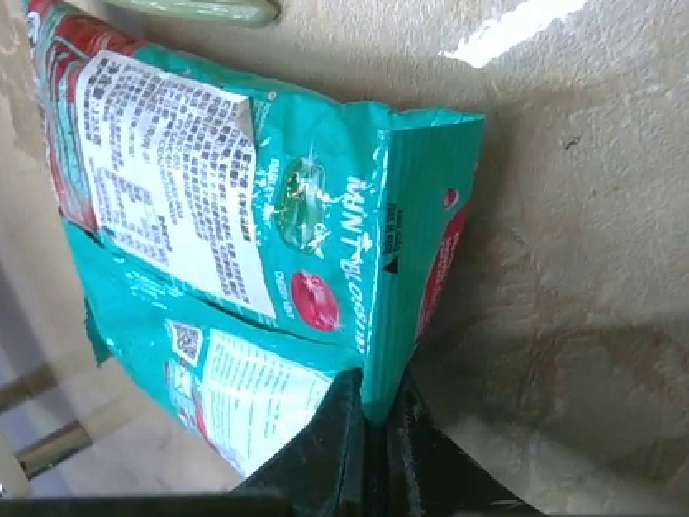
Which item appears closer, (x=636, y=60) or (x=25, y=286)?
(x=636, y=60)

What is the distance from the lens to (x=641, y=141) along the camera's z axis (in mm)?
90

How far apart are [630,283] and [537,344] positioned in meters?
0.025

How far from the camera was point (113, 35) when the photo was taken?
159mm

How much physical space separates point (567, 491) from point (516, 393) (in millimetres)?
23

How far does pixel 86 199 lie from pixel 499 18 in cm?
11.6

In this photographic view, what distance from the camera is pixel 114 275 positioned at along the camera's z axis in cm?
18.3

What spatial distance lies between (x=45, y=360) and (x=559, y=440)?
0.462m

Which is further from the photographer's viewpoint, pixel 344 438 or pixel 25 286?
pixel 25 286

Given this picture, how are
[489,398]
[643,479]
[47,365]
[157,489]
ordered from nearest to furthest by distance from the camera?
[643,479] < [489,398] < [157,489] < [47,365]

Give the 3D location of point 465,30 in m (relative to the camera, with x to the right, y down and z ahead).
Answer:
(0.019, -0.036, 0.106)

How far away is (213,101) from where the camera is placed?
131mm

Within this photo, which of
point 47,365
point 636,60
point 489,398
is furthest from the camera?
point 47,365

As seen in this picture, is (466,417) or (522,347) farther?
(466,417)

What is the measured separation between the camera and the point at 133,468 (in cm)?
43.7

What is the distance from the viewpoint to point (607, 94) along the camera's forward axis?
0.092 metres

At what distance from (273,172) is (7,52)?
0.689 ft

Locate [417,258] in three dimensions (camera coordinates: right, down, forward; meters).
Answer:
(0.012, 0.000, 0.107)

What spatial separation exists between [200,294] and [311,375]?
1.36 inches

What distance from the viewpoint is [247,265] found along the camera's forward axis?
136 mm

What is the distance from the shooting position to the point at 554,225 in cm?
10.7

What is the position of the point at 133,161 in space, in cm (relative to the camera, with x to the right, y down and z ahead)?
(-4.7, -2.1, 14.9)

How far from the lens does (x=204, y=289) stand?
6.06 inches
